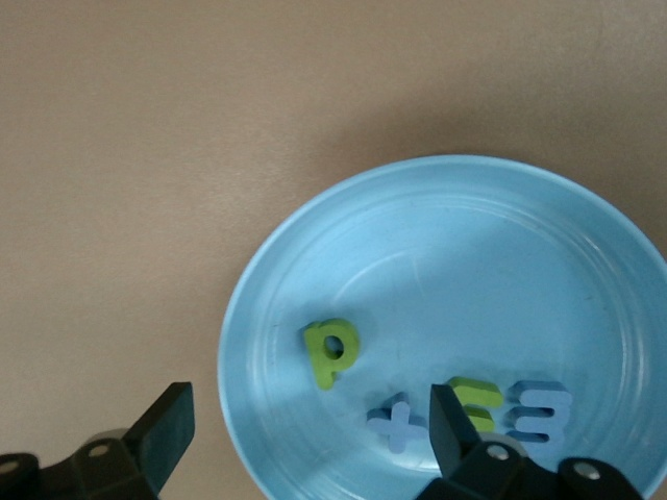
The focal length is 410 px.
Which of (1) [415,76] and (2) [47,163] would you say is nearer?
(1) [415,76]

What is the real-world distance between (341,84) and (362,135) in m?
0.024

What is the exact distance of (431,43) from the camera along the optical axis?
0.553 ft

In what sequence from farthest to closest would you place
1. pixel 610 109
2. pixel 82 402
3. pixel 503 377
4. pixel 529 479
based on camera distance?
pixel 82 402 > pixel 503 377 > pixel 610 109 > pixel 529 479

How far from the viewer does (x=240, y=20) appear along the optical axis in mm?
175

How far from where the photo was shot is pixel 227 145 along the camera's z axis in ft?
0.613

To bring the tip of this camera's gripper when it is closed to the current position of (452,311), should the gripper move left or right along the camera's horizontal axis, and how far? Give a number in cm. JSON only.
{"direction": "right", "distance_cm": 6.4}

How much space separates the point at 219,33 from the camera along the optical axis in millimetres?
177

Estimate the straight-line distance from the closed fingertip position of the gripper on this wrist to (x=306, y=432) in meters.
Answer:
0.048

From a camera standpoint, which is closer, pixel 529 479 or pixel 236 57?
pixel 529 479

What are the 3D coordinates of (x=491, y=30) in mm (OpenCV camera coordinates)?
(64, -92, 165)

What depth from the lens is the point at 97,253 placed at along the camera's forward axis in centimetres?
20.5

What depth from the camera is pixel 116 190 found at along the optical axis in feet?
0.647

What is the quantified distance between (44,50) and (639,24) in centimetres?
25.8

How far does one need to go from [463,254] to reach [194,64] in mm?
148

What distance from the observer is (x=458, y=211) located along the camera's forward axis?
0.174 meters

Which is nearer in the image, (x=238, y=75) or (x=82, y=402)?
(x=238, y=75)

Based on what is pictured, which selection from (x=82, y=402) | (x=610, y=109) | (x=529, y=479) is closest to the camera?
(x=529, y=479)

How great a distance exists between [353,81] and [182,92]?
0.078 meters

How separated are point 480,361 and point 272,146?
0.140 meters

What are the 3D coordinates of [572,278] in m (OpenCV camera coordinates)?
(0.103, 0.011, 0.175)

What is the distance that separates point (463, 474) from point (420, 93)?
0.145 meters

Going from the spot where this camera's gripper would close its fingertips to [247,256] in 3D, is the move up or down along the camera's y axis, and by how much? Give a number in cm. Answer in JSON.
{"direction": "up", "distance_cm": 6.1}

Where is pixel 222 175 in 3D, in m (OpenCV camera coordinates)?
(-0.054, -0.037, 0.190)

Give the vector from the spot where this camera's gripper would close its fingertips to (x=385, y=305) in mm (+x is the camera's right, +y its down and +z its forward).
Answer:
(33, -38, 25)

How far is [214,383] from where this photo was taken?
214 mm

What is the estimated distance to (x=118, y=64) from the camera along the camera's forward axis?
0.605 ft
